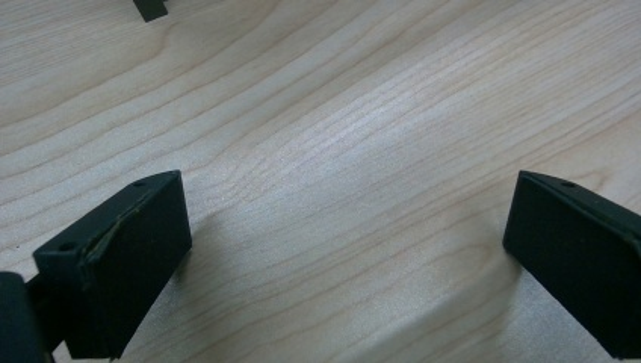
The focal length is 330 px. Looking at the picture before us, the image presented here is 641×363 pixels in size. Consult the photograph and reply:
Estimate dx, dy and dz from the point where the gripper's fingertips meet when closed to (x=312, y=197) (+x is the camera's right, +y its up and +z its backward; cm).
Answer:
(-1.3, 0.0, -2.0)

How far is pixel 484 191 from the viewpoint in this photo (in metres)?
0.14

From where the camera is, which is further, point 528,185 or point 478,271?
point 478,271

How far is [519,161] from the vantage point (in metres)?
0.14

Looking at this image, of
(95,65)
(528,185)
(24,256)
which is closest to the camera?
(528,185)

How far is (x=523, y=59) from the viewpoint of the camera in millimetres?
168

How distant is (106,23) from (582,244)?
222mm

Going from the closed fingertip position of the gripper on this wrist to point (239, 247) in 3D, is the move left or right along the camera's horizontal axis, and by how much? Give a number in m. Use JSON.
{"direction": "left", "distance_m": 0.040}

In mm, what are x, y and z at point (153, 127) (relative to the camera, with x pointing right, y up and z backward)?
(-73, 24, -145)

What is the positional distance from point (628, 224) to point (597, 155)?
0.10 metres

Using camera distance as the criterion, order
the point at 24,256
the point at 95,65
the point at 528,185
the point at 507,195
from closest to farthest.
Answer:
the point at 528,185 < the point at 24,256 < the point at 507,195 < the point at 95,65

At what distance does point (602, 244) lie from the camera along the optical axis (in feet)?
0.22

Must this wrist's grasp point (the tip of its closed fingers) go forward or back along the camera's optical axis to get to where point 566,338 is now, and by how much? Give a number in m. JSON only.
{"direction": "back", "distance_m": 0.020}

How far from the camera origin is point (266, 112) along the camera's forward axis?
0.15 metres

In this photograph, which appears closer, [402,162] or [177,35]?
[402,162]

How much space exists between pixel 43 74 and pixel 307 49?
0.13 meters

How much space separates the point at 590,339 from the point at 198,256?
124mm

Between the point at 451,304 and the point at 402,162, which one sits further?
the point at 402,162

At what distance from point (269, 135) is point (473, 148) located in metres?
0.09

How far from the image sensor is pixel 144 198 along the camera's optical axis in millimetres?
75

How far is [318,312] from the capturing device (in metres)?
0.11

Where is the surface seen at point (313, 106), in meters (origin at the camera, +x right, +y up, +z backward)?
(-0.002, 0.035, -0.152)

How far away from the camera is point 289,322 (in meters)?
0.11

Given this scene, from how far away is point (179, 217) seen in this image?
0.09m

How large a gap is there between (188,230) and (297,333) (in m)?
0.05

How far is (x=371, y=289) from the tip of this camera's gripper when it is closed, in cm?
3.3

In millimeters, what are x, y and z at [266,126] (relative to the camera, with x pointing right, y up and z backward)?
(-23, 25, -147)
